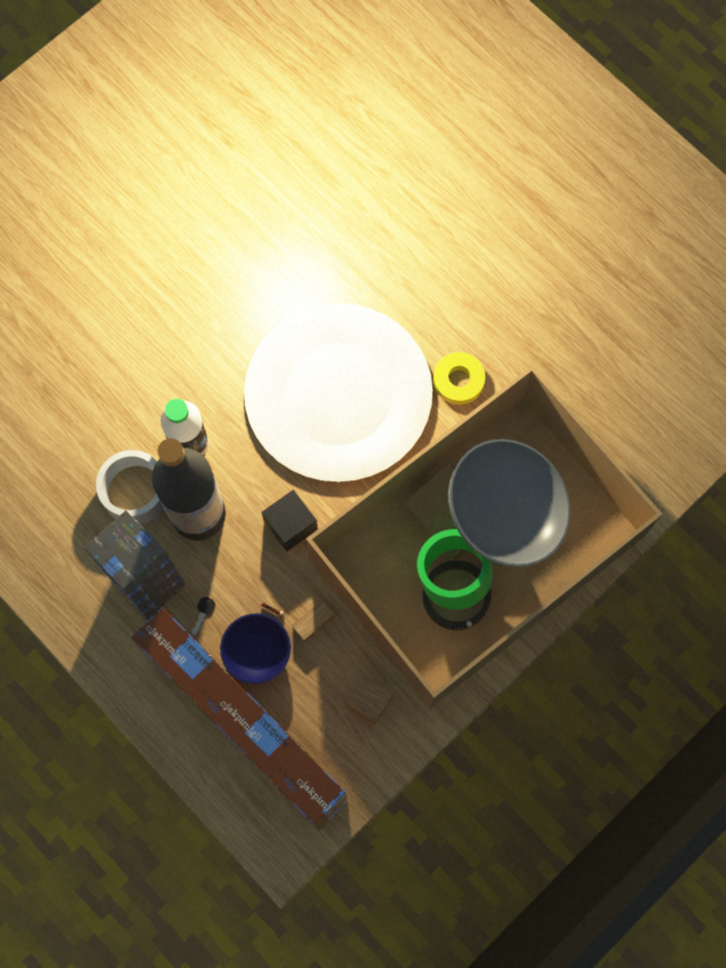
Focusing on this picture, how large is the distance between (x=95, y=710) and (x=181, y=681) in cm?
98.9

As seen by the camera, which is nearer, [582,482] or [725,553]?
[582,482]

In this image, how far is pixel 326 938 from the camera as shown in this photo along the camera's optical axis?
259.8 centimetres

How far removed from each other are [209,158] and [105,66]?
0.725 feet

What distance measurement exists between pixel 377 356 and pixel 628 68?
1.31 metres

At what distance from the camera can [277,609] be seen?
198.8 cm

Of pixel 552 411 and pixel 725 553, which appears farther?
pixel 725 553

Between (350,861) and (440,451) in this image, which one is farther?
(350,861)

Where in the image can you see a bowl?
[509, 503]

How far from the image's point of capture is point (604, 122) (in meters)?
2.18

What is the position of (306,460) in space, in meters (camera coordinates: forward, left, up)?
(2.031, 0.078, 0.032)

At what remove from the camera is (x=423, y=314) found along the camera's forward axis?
6.897 feet

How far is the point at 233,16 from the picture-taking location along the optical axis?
2.23m

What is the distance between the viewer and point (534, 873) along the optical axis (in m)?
2.63

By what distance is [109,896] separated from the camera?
2618 mm

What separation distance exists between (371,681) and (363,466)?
0.990 ft

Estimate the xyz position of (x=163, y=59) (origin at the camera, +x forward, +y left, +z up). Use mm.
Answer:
(2213, 300, 638)

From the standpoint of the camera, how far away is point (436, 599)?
6.264 feet
